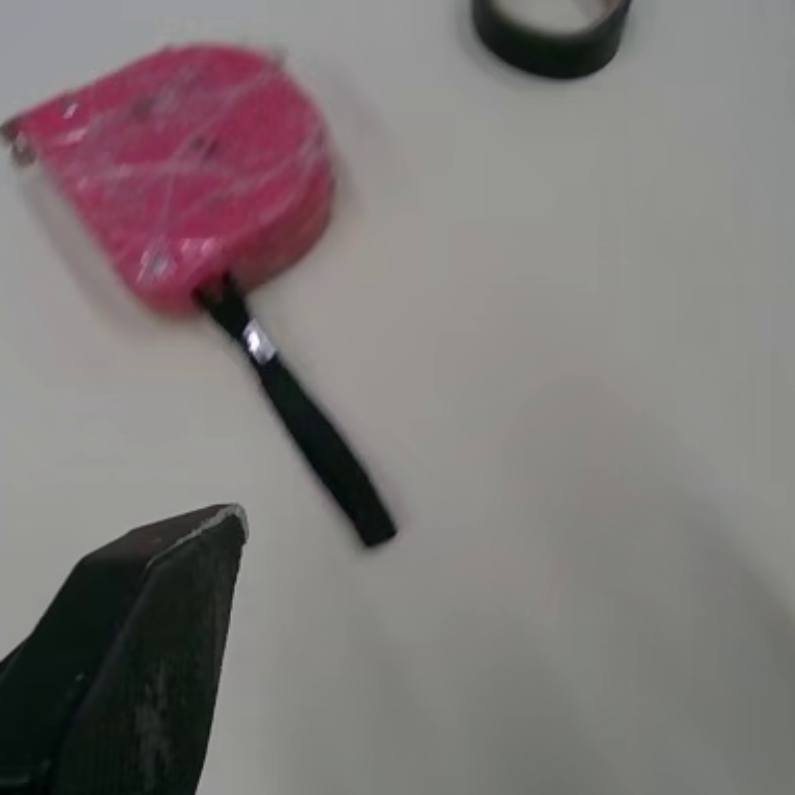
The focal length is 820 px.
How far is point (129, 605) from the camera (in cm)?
6.7
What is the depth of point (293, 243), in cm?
18.3
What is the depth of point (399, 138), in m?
0.203
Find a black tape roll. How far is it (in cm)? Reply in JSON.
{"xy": [553, 1], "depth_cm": 21.9}
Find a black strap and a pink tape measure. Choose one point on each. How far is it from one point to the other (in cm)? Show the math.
Black strap: at (302, 420), depth ~ 17.2 cm
Pink tape measure: at (175, 173), depth ~ 17.5 cm
Difference in the image plane ~ 6.0 cm
Depth difference = 17.5 - 17.2 = 0.3 cm
Straight-line distance = sqrt(difference in the image plane**2 + depth difference**2) = sqrt(6.0**2 + 0.3**2) = 6.0 cm
